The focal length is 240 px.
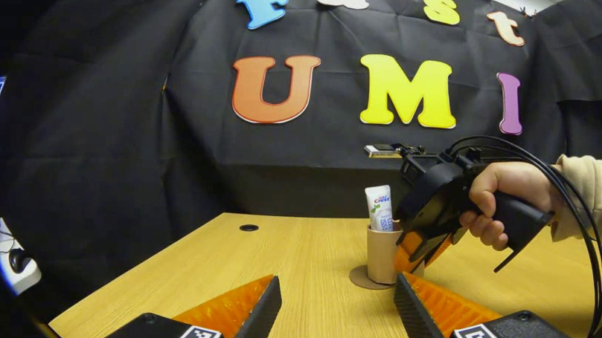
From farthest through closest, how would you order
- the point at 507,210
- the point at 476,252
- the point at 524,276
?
the point at 476,252 > the point at 524,276 > the point at 507,210

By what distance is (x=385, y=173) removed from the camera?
70.5cm

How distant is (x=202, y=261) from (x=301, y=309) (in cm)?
21.4

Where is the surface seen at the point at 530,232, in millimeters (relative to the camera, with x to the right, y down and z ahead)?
(203, 64, 131)

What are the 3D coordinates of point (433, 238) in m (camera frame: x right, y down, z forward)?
(0.141, 0.086, 0.218)

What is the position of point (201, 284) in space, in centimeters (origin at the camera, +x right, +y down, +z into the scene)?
(-15.9, 19.2, 29.8)

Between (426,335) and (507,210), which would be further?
(507,210)

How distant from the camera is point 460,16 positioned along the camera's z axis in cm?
70.5

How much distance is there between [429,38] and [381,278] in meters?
0.985

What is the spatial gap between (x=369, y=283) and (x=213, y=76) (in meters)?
0.797

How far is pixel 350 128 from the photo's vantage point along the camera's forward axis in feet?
2.375

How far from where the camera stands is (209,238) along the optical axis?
0.494 m

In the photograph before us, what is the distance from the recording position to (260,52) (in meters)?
0.742

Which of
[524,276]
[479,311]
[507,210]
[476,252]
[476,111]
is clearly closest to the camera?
[479,311]

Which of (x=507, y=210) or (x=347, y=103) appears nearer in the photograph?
(x=507, y=210)

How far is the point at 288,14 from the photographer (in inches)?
29.53

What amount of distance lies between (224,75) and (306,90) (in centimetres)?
29.1

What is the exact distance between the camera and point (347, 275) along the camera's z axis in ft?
1.145

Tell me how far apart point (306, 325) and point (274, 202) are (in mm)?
524

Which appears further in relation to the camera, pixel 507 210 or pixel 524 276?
pixel 524 276

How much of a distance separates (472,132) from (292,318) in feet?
2.784

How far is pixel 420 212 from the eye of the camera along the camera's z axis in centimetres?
20.0

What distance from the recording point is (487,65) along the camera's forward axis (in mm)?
669
